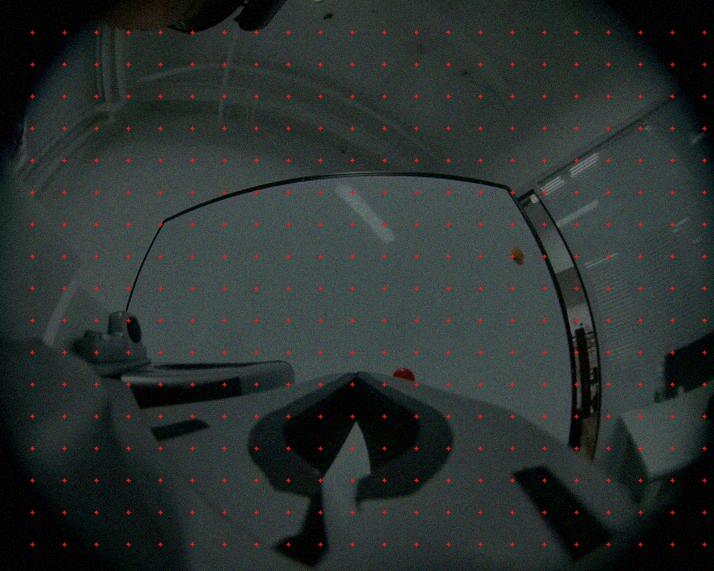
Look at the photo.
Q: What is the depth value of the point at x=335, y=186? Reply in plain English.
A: Approximately 35.3 centimeters.
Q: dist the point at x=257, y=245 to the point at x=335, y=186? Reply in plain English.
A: That's roughly 21.6 centimeters.
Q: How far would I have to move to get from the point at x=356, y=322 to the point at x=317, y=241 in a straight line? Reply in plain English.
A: The distance is about 16.0 centimeters.
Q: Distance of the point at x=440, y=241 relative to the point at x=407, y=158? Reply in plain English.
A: I get 213.4 centimeters.
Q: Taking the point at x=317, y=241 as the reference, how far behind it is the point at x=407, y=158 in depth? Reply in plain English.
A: Around 145.2 centimeters, I think.
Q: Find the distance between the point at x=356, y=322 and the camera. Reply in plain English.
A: Looks like 23.0 centimeters.
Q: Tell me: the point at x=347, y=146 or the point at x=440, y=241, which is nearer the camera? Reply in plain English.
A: The point at x=440, y=241 is in front.
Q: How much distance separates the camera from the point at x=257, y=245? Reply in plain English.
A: I'd say 29.7 centimeters.
